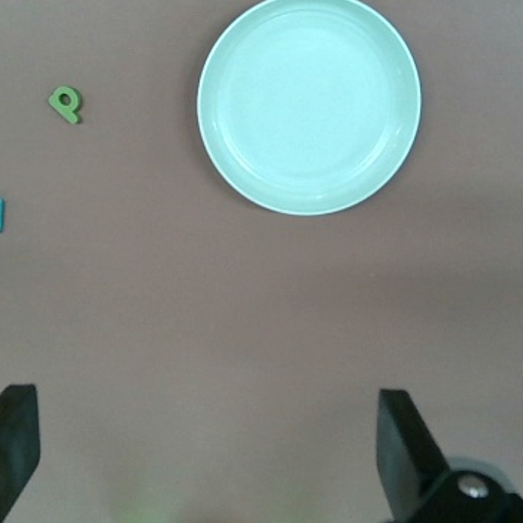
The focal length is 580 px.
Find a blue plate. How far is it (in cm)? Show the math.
Position in the image: (309, 91)
Edge pixels: (198, 102), (419, 102)
Size in the image = 419 − 198 = 221 px
True size ≈ 19.6 cm
Distance from the camera = focal length × true size ÷ size in the image = 580 × 19.6 ÷ 221 = 51.4 cm
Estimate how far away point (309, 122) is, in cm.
53.5
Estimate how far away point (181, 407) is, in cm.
61.5
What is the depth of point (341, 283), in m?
0.580
